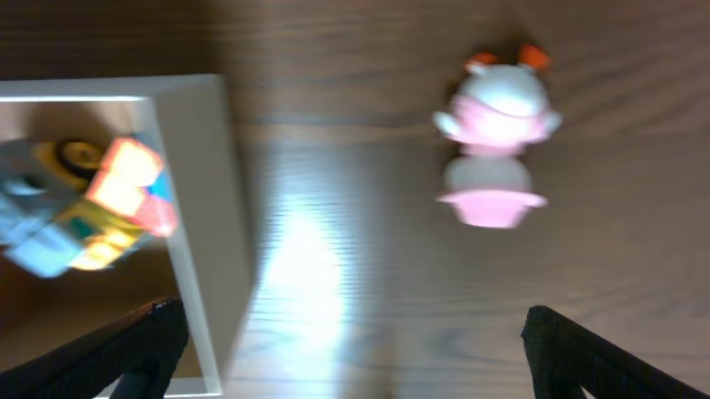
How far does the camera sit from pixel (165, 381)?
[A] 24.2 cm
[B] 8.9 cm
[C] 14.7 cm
B
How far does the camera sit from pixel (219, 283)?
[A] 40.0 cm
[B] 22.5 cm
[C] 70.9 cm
B
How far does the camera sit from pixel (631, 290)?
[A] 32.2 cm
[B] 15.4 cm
A
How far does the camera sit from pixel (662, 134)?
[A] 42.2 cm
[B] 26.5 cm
B
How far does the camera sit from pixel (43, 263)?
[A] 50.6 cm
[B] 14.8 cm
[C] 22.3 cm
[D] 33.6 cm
C
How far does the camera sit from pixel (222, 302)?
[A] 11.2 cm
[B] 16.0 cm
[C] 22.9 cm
C
